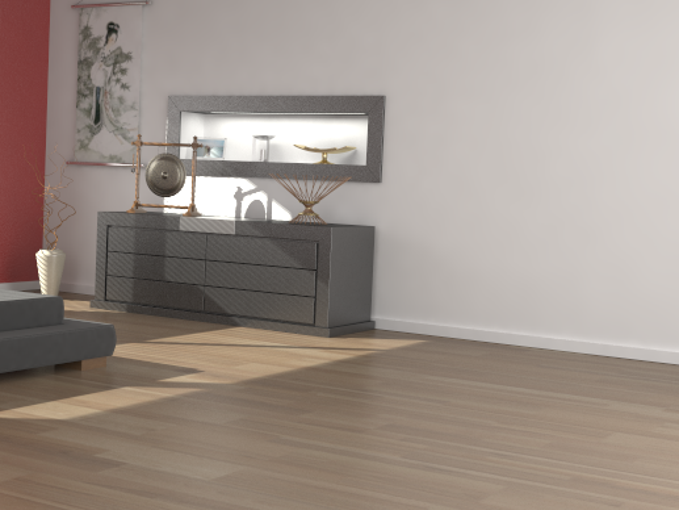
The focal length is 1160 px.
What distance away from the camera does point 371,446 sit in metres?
3.82

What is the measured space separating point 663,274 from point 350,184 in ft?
6.28

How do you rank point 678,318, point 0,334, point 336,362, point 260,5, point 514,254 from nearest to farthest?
point 0,334 → point 336,362 → point 678,318 → point 514,254 → point 260,5

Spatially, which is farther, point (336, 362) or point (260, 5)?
point (260, 5)

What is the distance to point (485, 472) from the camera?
3.55 metres

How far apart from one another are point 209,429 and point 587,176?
10.0ft

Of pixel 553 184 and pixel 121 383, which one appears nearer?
pixel 121 383

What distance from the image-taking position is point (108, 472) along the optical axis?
3317mm

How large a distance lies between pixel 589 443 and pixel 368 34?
3.50 metres

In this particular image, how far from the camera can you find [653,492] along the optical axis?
342 centimetres

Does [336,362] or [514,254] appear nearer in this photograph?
[336,362]

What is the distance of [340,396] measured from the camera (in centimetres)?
468

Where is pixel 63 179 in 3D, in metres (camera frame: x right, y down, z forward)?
(-1.94, -0.53, 8.11)

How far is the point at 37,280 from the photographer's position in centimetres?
821

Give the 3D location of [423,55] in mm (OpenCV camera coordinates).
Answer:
(481, -1142, 6695)

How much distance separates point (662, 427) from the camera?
438 cm

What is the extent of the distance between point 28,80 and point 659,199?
4368 millimetres

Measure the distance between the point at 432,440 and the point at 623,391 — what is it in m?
1.51

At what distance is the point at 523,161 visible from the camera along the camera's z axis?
642 cm

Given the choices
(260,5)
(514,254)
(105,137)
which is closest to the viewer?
(514,254)

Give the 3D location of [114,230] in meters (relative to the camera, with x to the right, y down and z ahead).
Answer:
(-1.39, -0.15, 7.16)

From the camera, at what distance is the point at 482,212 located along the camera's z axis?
6545 mm

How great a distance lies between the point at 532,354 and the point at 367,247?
3.88 ft
